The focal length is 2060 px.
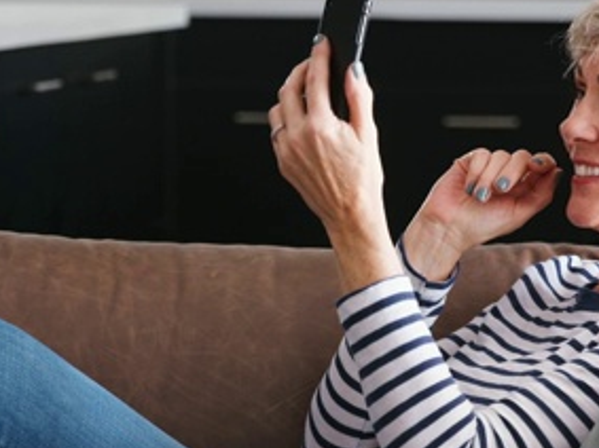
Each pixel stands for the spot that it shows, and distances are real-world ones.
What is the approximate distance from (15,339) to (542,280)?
57cm

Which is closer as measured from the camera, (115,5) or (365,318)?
(365,318)

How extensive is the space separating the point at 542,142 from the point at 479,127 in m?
0.17

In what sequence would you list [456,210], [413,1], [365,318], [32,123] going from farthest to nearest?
[413,1] → [32,123] → [456,210] → [365,318]

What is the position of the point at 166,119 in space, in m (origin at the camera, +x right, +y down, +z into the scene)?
(-0.36, -0.28, 5.52)

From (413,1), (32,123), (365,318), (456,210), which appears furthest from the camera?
(413,1)

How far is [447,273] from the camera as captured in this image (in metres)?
2.24

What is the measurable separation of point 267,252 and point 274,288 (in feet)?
0.24

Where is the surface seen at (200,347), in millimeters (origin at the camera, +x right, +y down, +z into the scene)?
(-117, 145, 2414)

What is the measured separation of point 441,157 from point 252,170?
52cm

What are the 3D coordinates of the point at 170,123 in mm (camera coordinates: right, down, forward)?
(-348, -271, 5547)

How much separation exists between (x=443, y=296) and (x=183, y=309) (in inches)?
14.0

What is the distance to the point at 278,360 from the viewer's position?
2.39m

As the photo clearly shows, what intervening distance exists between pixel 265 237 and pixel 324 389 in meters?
3.28

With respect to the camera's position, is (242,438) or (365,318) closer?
(365,318)

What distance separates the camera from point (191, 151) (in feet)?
18.1

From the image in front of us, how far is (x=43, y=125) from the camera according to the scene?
4.55 m

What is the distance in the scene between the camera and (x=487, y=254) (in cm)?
243

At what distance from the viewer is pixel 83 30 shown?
4.70 metres

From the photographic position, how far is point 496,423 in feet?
6.00

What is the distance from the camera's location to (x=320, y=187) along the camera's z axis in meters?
1.88

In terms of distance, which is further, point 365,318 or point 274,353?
point 274,353

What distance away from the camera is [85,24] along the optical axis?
4.72 metres
